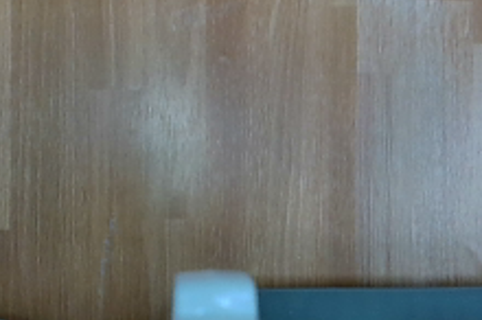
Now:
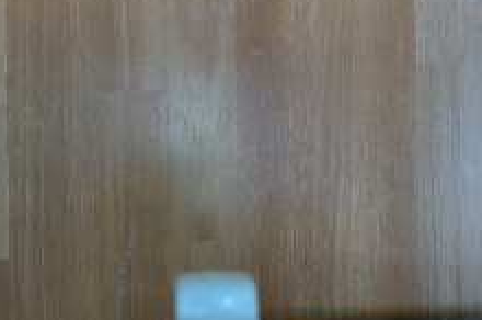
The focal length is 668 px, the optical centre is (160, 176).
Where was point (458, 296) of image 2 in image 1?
[388, 269]
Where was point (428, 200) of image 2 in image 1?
[364, 188]
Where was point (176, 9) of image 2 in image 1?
[156, 22]
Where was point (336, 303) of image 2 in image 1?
[285, 272]
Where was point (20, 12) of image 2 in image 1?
[23, 20]
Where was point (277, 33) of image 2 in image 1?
[240, 44]
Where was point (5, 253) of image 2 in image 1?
[6, 224]
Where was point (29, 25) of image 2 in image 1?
[31, 31]
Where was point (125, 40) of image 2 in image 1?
[112, 46]
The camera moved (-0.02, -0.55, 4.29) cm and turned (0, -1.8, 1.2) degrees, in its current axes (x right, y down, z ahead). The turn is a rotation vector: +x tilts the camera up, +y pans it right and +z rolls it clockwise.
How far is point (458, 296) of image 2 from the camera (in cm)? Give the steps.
Same point in image 1: (388, 269)
Lens distortion: small
Corrected for the turn = (388, 269) rotated by (0, 1.8, -1.2) degrees = (414, 265)
Parallax in x = 414 - 458 = -44 px
Pixels from centre = 414 - 160 = 254 px
Depth = (focal length * move right - pixels from centre * move ahead) / parallax = (668 * (-0.02) - 254 * 4.29) / (-44) = (-13.36 - 1089.66) / (-44) = -1103.02 / (-44) = 25.1 cm
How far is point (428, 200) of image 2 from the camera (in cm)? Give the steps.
Same point in image 1: (364, 188)
Lens distortion: small
Corrected for the turn = (364, 188) rotated by (0, 1.8, -1.2) degrees = (387, 184)
Parallax in x = 387 - 428 = -41 px
Pixels from centre = 387 - 160 = 227 px
Depth = (focal length * move right - pixels from centre * move ahead) / parallax = (668 * (-0.02) - 227 * 4.29) / (-41) = (-13.36 - 973.83) / (-41) = -987.19 / (-41) = 24.1 cm
